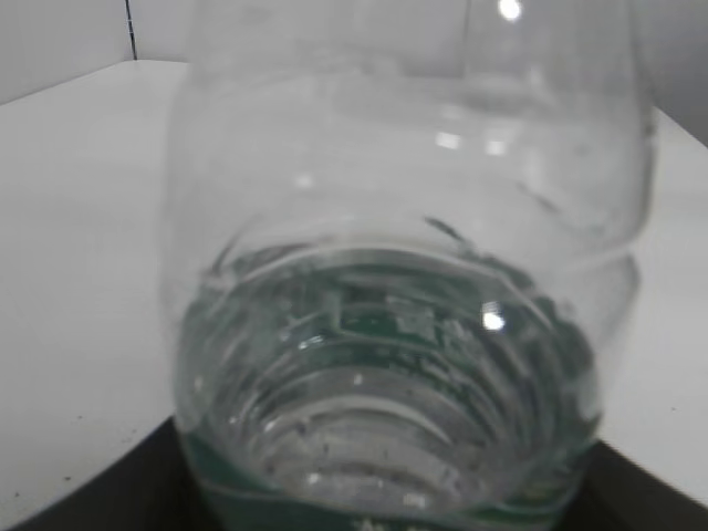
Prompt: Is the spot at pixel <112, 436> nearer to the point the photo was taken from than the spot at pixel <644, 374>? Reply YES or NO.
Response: YES.

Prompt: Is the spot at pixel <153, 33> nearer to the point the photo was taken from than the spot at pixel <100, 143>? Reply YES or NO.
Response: NO.

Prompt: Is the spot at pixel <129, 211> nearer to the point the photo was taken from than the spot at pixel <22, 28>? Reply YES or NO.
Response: YES.

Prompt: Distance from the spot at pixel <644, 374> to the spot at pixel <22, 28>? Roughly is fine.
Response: 0.52 m.

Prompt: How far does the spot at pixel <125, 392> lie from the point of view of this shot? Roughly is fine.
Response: 0.19 m.

